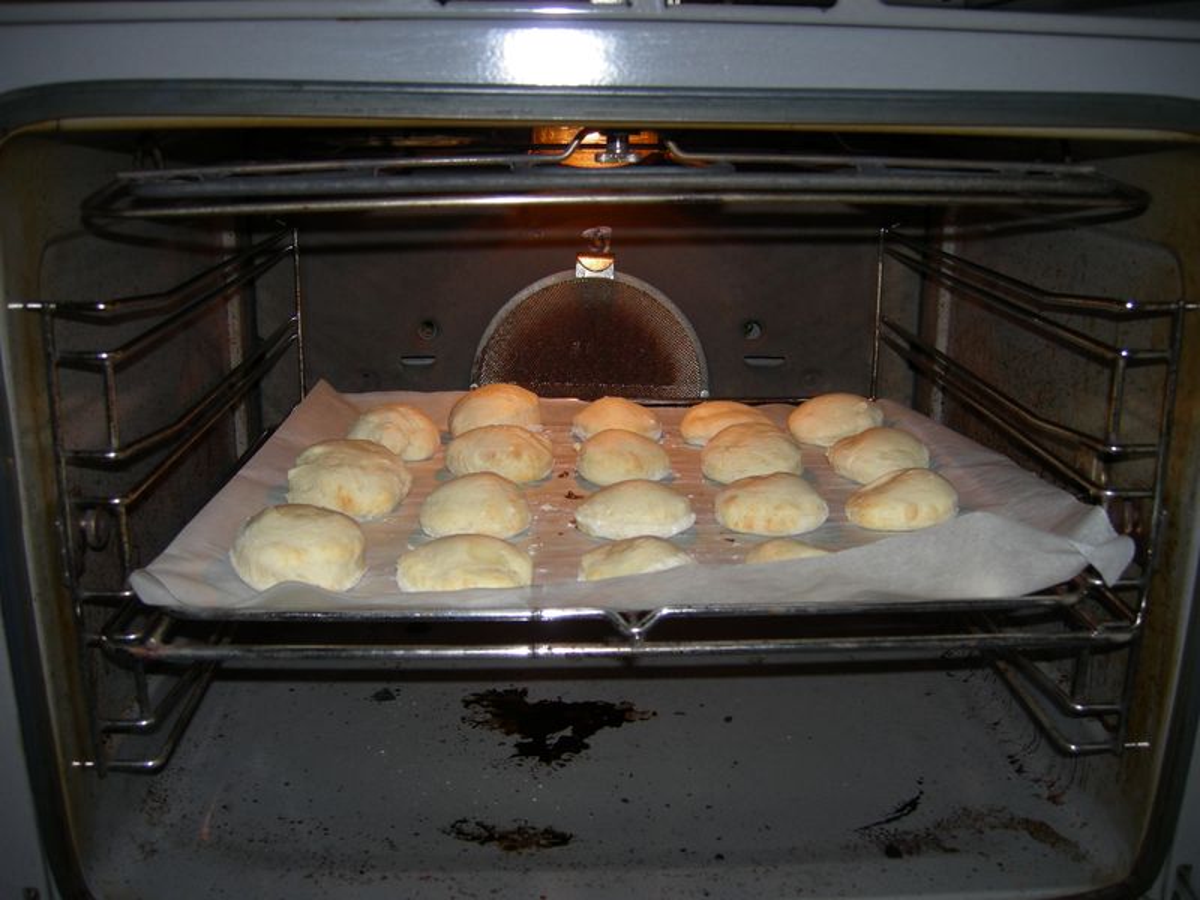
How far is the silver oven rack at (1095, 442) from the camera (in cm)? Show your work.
Edges: (1118, 253), (1061, 756)
Actual span ~ 30.5 cm
Apparent span = sqrt((1118 - 1061)**2 + (756 - 253)**2) = 506 px
Focal length ~ 1250 px
Distance from the camera = focal length * actual span / apparent span = 1250 * 30.5 / 506 = 75.3 cm
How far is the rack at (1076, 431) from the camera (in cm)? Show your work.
Edges: (1109, 255), (1072, 758)
Actual span ~ 30.5 cm
Apparent span = sqrt((1109 - 1072)**2 + (758 - 255)**2) = 504 px
Distance from the camera = focal length * actual span / apparent span = 1250 * 30.5 / 504 = 75.6 cm
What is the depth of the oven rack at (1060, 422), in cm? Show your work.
Edges: (1120, 255), (1060, 754)
Actual span ~ 30.4 cm
Apparent span = sqrt((1120 - 1060)**2 + (754 - 255)**2) = 503 px
Distance from the camera = focal length * actual span / apparent span = 1250 * 30.4 / 503 = 75.5 cm
